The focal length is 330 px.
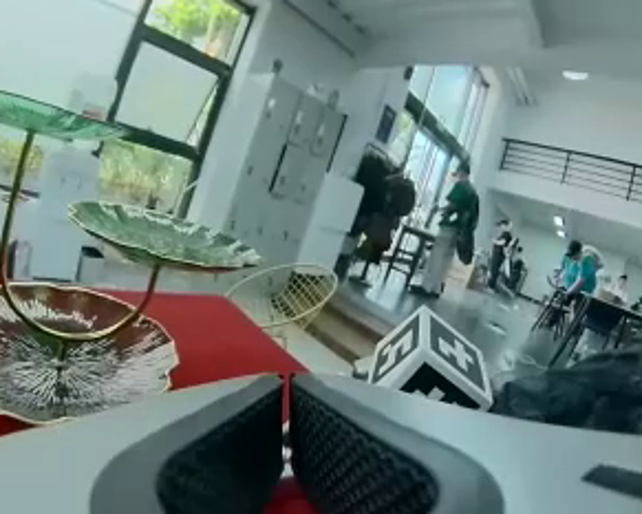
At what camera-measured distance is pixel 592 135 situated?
13.194ft

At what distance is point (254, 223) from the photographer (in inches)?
107.36

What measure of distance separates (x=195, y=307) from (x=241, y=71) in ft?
8.762

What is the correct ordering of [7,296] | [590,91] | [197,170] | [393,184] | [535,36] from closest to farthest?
[7,296]
[535,36]
[197,170]
[393,184]
[590,91]

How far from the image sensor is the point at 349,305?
10.017 ft

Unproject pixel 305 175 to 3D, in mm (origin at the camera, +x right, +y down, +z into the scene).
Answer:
(-132, -724, 2896)

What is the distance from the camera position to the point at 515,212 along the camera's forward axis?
503.6 centimetres

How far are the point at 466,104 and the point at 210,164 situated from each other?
13.276 feet

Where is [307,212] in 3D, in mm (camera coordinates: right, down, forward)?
(-121, -410, 3091)

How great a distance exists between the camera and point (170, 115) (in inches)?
100.42

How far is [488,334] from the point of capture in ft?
10.890

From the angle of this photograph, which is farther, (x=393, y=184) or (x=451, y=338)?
(x=393, y=184)

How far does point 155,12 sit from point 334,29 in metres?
1.731

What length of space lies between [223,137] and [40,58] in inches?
62.97

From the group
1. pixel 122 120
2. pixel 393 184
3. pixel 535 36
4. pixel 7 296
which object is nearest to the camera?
pixel 7 296

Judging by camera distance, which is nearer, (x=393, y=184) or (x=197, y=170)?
(x=197, y=170)

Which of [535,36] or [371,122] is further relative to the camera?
[371,122]

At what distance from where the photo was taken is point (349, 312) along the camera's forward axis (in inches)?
114.46

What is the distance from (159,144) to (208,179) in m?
0.535

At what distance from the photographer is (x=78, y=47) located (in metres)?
1.793

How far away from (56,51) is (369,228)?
3390 mm

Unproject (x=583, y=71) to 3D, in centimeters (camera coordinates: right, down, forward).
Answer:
(196.0, -126.5, 189.2)

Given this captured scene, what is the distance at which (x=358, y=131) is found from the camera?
369.0 cm
